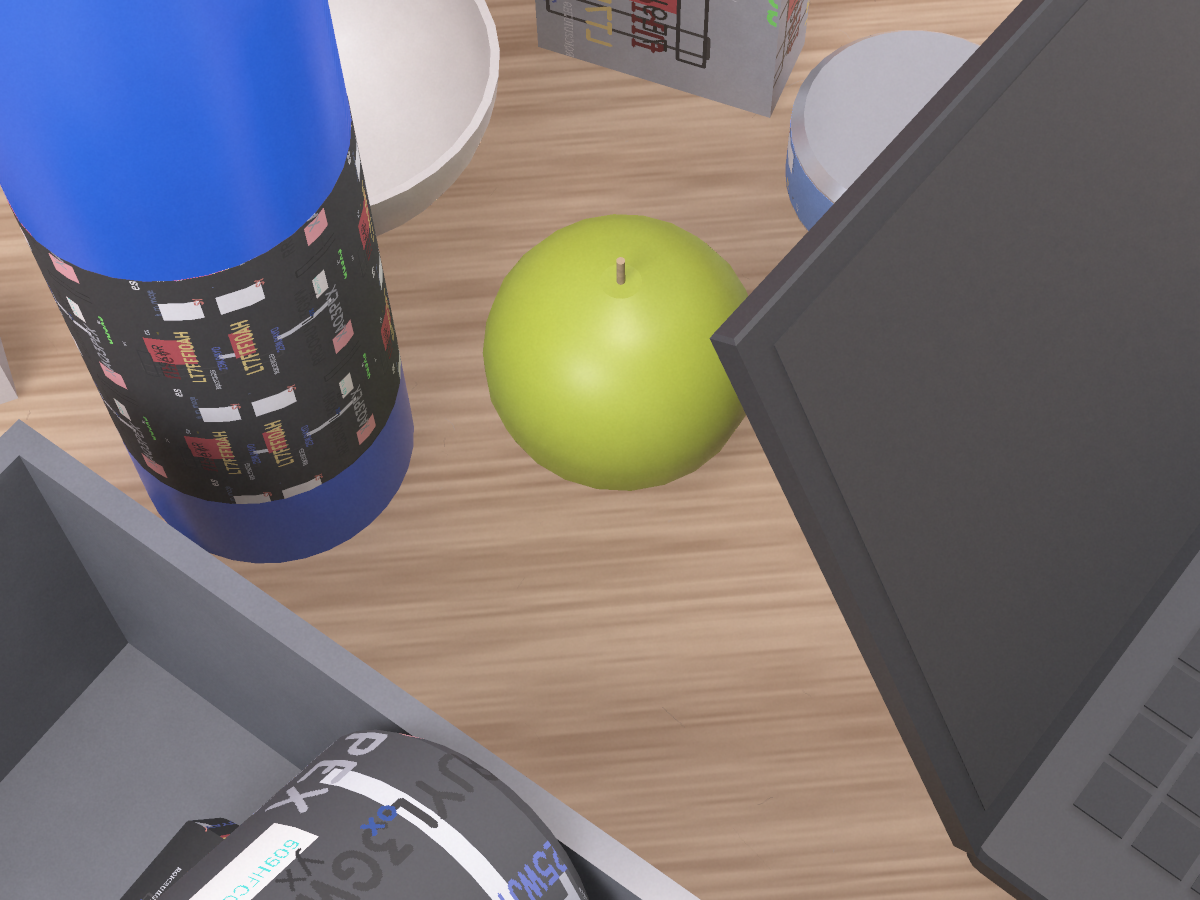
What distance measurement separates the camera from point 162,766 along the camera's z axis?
55.6cm

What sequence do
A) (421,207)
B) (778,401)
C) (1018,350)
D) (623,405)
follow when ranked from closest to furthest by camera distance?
(778,401)
(1018,350)
(623,405)
(421,207)

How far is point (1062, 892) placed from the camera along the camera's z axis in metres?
0.525

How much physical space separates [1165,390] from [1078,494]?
0.146 feet

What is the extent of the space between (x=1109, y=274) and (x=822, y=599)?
13.9 cm

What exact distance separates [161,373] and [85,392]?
14.0 cm

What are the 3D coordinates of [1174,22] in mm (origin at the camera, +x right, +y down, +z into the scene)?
(149, -111, 493)

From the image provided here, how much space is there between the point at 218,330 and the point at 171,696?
0.141 metres

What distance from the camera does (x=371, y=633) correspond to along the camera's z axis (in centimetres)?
57.9

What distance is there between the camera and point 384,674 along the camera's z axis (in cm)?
57.2

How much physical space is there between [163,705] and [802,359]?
0.244m

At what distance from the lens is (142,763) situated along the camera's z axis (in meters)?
0.557

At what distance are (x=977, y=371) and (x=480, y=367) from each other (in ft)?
0.664

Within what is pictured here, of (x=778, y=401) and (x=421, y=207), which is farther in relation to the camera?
(x=421, y=207)

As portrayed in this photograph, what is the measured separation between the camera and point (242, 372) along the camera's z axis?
0.495 metres

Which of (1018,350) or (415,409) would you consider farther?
(415,409)

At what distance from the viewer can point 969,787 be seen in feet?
1.704

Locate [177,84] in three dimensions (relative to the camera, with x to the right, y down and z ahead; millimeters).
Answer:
(-89, -77, 399)

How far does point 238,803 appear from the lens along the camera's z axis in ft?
1.805

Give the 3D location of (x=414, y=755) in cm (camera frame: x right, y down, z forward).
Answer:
(-4.1, 6.8, 42.1)

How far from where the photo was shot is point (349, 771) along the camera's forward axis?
1.379ft

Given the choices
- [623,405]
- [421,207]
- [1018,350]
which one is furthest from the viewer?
[421,207]

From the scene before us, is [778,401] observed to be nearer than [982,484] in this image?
Yes
